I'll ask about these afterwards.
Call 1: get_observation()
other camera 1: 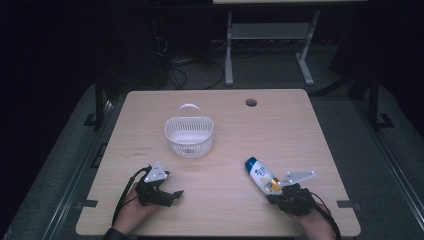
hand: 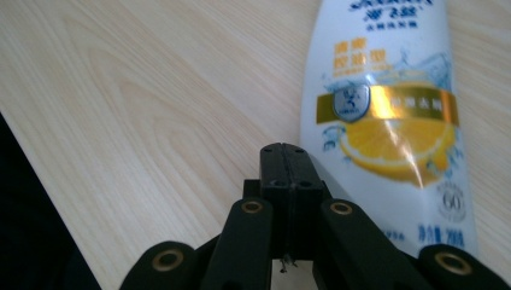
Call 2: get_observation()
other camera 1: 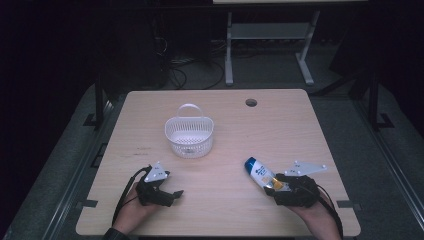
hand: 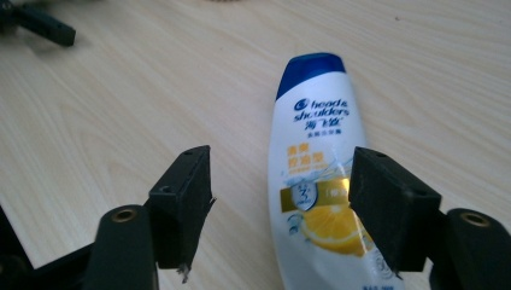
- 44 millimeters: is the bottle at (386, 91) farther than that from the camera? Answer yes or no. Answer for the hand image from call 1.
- Yes.
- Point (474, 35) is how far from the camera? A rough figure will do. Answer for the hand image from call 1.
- 139 millimeters.
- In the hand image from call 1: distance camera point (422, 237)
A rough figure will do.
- 94 millimeters.
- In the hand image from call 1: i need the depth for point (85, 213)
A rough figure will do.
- 136 millimeters.
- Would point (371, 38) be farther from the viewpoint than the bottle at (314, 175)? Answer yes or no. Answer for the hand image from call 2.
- Yes.
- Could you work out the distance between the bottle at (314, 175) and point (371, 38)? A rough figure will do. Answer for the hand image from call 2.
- 168 millimeters.
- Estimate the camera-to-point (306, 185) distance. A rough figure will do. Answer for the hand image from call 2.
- 139 millimeters.
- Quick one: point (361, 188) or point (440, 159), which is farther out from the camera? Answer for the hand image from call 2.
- Point (440, 159).
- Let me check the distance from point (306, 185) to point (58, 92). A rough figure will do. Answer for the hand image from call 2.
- 236 millimeters.
